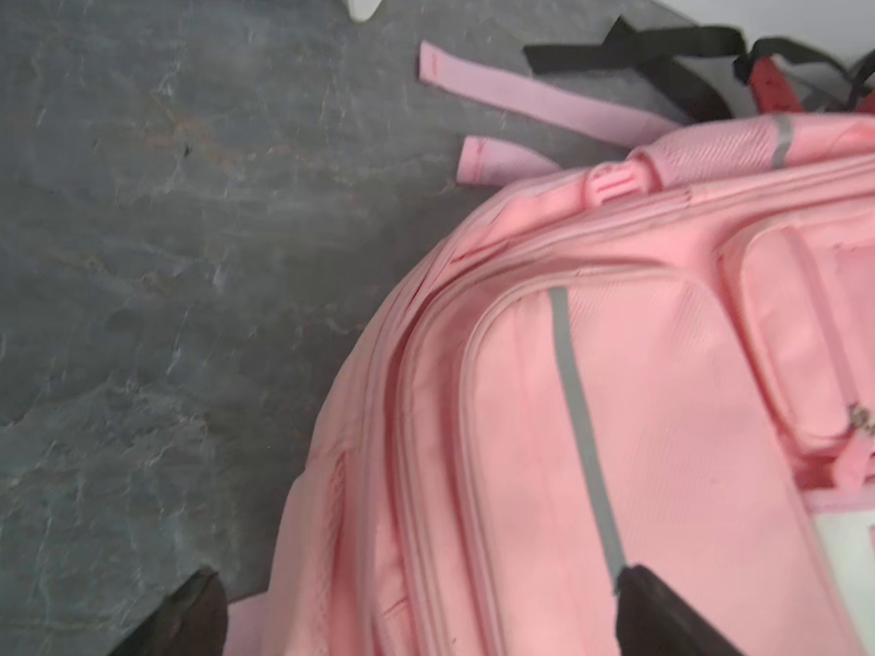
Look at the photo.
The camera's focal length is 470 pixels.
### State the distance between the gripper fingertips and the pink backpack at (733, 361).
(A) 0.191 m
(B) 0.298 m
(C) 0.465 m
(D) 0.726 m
(A) 0.191 m

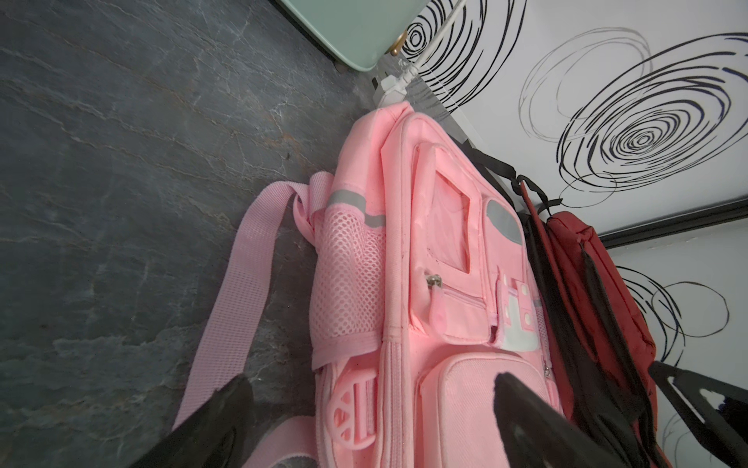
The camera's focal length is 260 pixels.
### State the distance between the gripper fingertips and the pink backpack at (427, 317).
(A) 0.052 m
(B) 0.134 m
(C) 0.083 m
(C) 0.083 m

